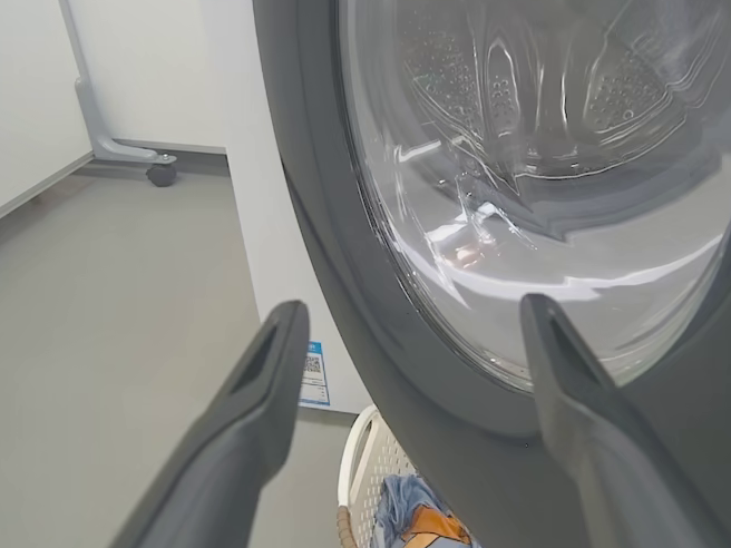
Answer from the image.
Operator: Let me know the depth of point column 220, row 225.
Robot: The camera is 109.8 cm from point column 220, row 225.
